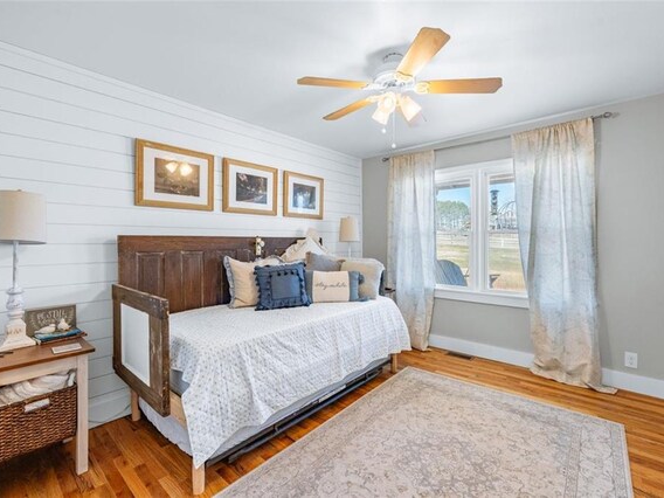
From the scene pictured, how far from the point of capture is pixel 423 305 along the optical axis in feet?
12.5

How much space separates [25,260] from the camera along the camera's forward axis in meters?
2.08

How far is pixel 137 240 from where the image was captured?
244cm

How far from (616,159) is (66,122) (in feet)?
14.0

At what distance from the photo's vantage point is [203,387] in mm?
1662

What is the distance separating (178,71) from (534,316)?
3675mm

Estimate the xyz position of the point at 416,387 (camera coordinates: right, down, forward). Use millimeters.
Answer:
(748, 1211, 2770)

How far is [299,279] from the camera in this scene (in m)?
2.83

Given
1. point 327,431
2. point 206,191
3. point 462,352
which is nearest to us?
point 327,431

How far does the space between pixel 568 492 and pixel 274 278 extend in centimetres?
227

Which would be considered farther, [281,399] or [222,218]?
[222,218]

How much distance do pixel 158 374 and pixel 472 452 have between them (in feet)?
6.12

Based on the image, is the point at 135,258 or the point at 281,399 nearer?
the point at 281,399

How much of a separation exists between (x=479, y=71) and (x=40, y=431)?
3410 millimetres

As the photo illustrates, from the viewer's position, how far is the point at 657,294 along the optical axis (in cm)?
252

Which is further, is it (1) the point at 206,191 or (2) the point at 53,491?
(1) the point at 206,191

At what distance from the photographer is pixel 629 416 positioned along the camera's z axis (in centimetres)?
225

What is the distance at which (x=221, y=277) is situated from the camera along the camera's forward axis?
296cm

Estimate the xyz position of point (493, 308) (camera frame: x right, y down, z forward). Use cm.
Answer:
(177, 64, 340)

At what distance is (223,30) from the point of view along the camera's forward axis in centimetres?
185

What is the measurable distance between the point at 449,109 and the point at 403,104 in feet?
3.08

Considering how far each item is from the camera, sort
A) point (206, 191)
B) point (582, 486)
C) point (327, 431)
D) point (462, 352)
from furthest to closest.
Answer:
point (462, 352) → point (206, 191) → point (327, 431) → point (582, 486)

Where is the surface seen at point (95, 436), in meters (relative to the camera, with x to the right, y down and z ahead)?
(-1.56, 1.24, 2.21)
